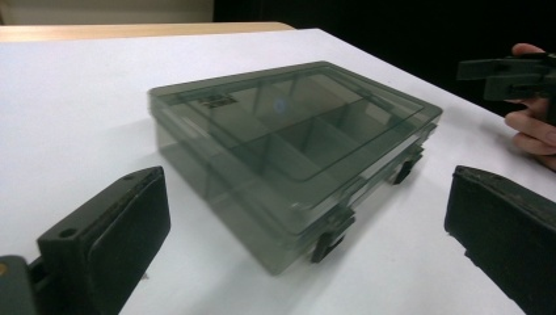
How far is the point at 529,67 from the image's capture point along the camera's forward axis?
0.299 m

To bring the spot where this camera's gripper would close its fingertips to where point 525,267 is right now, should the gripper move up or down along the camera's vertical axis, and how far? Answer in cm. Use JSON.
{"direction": "down", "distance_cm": 1.8}

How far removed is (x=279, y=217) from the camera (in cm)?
13.4

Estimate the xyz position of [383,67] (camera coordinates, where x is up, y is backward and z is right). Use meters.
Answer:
(0.159, -0.499, 0.185)

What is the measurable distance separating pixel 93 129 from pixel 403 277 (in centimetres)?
23.4

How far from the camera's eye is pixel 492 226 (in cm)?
7.4

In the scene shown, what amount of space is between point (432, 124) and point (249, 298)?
0.203 metres

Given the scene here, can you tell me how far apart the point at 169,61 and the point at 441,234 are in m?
0.312

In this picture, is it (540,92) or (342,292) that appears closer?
(342,292)

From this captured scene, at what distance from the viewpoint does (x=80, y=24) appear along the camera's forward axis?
1249 mm

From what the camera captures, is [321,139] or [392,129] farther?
[392,129]

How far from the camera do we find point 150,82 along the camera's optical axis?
0.898ft

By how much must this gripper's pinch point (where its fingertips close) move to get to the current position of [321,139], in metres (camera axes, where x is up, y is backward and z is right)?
(0.020, -0.092, 0.022)

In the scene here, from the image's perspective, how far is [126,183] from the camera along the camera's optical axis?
77mm

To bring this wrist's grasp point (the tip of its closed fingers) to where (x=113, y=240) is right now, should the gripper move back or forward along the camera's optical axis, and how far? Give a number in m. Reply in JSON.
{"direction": "back", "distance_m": 0.051}

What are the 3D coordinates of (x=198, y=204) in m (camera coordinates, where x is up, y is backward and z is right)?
(-0.029, -0.179, -0.050)

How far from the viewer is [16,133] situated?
0.185m

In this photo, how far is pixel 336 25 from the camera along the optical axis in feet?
3.640

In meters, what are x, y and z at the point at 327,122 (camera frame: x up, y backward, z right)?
(0.027, -0.216, 0.037)

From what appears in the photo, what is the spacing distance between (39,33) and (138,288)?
0.365 meters

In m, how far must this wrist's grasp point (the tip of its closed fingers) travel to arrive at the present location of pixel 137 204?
0.062

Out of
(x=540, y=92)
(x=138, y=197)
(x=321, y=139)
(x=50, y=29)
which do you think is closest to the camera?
(x=138, y=197)

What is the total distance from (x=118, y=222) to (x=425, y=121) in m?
0.245

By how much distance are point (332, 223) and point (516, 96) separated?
0.290m

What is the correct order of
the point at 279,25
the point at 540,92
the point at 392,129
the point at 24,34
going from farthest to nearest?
the point at 279,25 > the point at 24,34 > the point at 540,92 > the point at 392,129

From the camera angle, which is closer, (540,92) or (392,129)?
(392,129)

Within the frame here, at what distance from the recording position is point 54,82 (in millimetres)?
237
